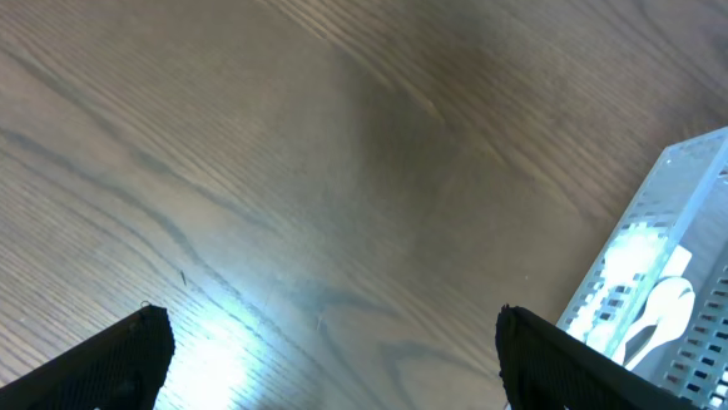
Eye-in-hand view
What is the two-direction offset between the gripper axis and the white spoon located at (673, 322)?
right by 321 millimeters; down by 209 millimeters
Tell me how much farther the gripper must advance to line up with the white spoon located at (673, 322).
about 211 millimeters
